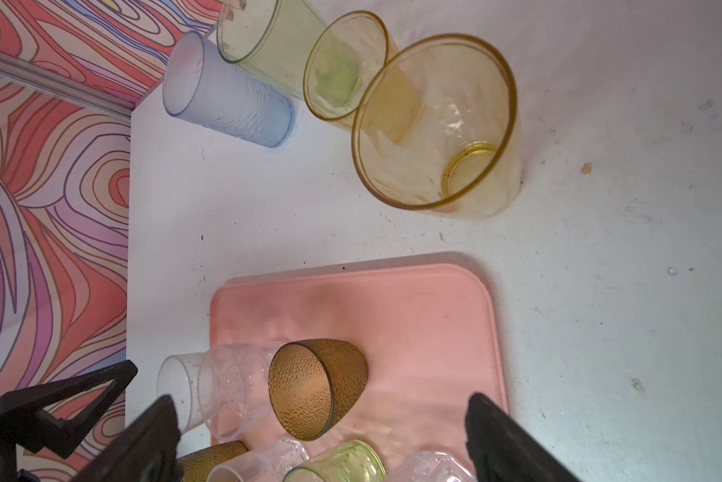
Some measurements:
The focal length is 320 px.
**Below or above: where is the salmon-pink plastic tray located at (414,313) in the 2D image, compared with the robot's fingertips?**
In the 2D image, the salmon-pink plastic tray located at (414,313) is above the robot's fingertips.

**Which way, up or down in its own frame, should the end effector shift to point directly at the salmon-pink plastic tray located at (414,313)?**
To aim directly at the salmon-pink plastic tray located at (414,313), the end effector must shift, in its own frame, down.

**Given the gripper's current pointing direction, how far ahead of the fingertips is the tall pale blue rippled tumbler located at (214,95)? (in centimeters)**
28.1cm.

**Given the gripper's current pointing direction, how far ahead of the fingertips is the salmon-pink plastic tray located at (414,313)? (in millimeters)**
The salmon-pink plastic tray located at (414,313) is 165mm ahead.

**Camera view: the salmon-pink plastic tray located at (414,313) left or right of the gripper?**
Right, judging by the image.

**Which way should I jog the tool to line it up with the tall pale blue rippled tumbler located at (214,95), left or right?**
Looks like left.

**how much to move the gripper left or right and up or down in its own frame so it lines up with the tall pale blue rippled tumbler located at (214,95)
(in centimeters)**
Aligning the claw with the tall pale blue rippled tumbler located at (214,95) in gripper coordinates takes 9.9cm left and 5.9cm up.

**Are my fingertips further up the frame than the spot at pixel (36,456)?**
Yes.

